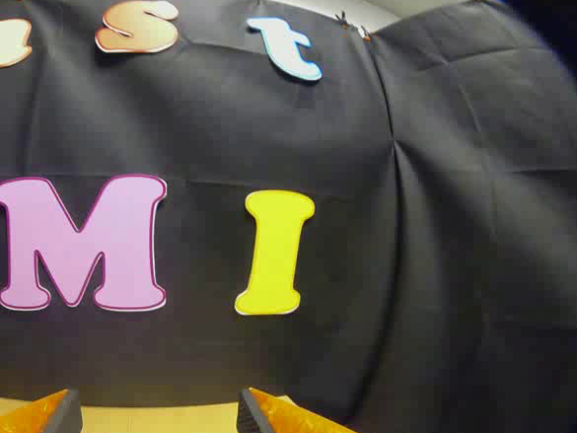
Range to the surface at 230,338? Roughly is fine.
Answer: about 65 cm
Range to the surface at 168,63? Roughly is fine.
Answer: about 58 cm
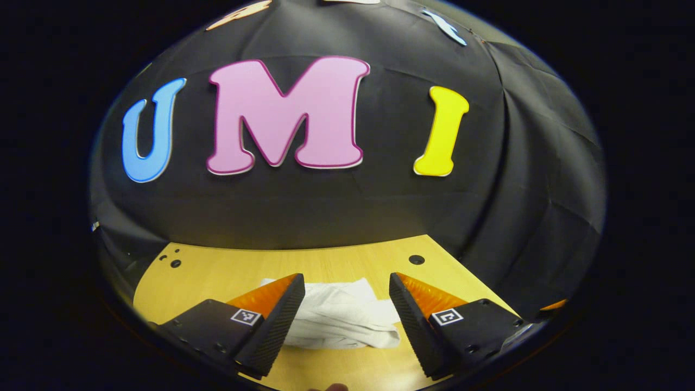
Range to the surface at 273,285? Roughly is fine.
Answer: about 11 cm
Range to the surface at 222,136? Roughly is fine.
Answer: about 28 cm
